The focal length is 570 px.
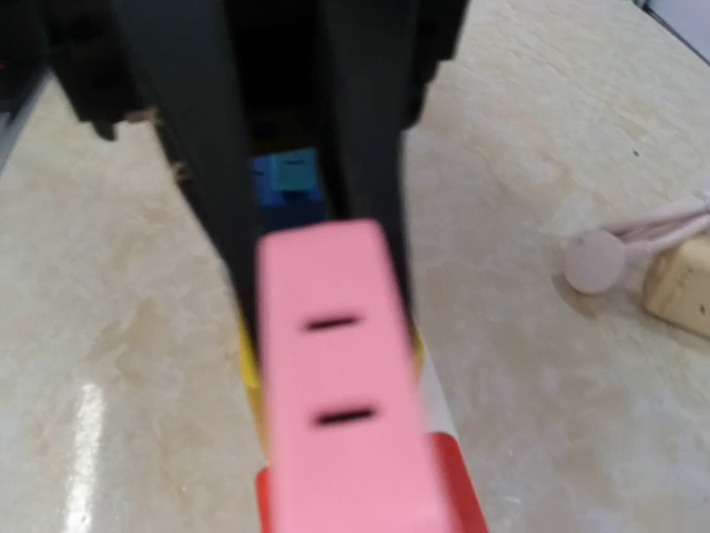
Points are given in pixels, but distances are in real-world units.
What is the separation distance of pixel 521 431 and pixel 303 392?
0.226m

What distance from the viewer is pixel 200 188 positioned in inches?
3.54

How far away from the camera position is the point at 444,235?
34.7cm

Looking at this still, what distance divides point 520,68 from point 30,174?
43.8 centimetres

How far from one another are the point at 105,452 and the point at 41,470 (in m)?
0.031

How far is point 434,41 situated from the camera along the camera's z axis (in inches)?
5.60

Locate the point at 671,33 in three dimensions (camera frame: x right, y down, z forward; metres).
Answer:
(0.409, -0.296, 0.631)

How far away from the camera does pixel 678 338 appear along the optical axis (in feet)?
0.982

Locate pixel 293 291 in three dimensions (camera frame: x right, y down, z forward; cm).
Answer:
(-0.7, 0.3, 7.2)

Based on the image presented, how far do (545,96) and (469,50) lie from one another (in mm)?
99

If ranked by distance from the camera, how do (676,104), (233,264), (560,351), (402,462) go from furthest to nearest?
1. (676,104)
2. (560,351)
3. (233,264)
4. (402,462)

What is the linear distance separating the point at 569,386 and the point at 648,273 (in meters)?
0.102

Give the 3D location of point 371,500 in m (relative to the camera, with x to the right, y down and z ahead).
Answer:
(0.002, 0.022, 0.050)

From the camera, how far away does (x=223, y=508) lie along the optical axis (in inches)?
8.94

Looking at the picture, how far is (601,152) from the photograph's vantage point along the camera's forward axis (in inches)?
16.68

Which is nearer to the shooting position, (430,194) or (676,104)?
(430,194)

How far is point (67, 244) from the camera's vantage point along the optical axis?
1.074 feet

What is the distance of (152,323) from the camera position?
291 mm

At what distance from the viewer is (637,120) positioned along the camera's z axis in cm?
46.6

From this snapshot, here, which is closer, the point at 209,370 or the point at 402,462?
the point at 402,462

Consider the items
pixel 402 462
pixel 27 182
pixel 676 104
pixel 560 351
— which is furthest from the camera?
pixel 676 104

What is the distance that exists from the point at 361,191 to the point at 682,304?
27.0 cm

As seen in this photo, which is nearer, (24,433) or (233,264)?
(233,264)
